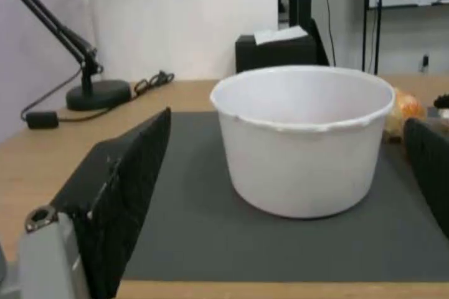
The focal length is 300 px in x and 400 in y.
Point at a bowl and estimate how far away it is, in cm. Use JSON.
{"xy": [303, 139], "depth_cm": 28.9}
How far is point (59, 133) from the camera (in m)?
0.58
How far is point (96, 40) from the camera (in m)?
0.86
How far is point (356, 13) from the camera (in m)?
2.90
